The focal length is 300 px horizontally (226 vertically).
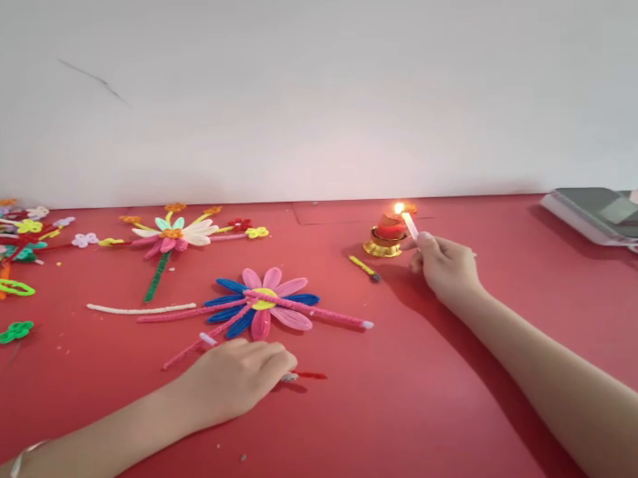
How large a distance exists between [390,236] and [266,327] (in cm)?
23.9

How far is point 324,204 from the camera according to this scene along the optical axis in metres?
0.59

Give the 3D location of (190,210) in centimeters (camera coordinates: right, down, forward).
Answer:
(-24.0, -7.6, 53.3)

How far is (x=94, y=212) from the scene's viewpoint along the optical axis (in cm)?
51.6

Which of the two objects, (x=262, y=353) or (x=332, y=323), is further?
(x=332, y=323)

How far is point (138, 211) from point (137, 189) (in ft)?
0.19

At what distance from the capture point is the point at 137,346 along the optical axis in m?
0.28

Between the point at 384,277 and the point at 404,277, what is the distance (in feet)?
0.08

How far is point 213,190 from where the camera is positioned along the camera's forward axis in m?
0.56

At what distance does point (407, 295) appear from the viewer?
1.337 feet

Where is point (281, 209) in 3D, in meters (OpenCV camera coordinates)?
(-0.071, -0.073, 0.569)

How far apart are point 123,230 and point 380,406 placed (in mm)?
497

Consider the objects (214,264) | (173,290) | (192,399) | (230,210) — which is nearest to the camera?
(192,399)

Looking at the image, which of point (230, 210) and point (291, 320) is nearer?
point (291, 320)

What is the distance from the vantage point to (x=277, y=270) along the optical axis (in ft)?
1.32

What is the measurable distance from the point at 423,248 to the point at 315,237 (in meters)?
0.16

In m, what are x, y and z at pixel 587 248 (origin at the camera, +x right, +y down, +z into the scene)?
(0.365, 0.024, 0.532)

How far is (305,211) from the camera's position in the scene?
0.57 meters

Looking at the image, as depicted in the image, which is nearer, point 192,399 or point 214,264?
point 192,399

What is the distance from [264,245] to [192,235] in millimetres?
119

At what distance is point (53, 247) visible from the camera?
409 mm

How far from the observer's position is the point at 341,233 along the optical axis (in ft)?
1.70

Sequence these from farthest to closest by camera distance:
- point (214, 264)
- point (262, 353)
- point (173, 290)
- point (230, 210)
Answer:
point (230, 210)
point (214, 264)
point (173, 290)
point (262, 353)
